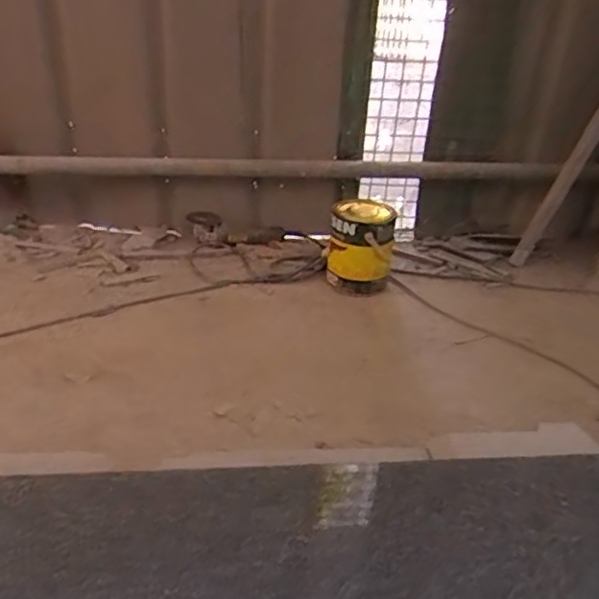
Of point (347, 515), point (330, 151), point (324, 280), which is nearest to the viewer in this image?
point (347, 515)

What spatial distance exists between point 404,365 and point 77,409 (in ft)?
2.360

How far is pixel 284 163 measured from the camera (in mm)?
1785

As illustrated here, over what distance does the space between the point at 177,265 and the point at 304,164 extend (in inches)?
18.61

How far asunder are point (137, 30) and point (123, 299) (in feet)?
2.373

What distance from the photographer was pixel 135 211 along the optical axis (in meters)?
1.846

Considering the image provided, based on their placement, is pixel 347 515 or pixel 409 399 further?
pixel 409 399

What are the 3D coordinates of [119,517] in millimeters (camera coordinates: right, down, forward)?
(-212, 257, 718)

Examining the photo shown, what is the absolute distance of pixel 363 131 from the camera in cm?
182.0

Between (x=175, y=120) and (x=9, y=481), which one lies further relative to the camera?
(x=175, y=120)

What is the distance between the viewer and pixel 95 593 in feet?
2.079

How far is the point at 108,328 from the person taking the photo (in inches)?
55.94

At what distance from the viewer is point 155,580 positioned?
0.647 m

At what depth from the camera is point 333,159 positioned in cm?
181.2

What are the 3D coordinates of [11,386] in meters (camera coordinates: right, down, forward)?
(-0.574, 0.173, 1.216)

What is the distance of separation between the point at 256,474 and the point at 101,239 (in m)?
1.200

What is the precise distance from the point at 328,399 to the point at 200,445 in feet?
0.961

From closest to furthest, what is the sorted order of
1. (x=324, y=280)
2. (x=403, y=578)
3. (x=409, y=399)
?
1. (x=403, y=578)
2. (x=409, y=399)
3. (x=324, y=280)

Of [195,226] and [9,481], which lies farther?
[195,226]

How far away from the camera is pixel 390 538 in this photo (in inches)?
28.09

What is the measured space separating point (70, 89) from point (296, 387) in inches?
42.59

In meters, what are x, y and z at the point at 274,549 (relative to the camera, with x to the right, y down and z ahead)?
(-0.029, 0.283, 0.692)

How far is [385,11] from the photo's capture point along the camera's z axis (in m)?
1.817
